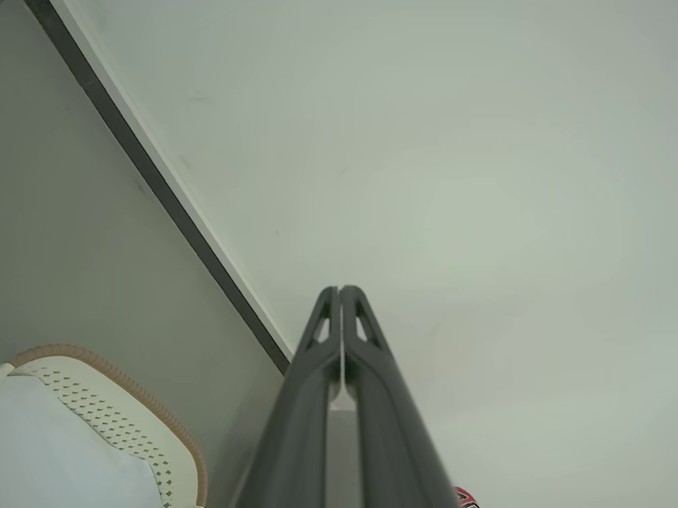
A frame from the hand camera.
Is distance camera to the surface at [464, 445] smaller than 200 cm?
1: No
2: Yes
2
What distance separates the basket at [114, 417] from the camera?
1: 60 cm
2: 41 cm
2
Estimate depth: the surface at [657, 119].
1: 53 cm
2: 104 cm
1
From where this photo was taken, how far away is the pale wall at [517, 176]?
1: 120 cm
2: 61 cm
2
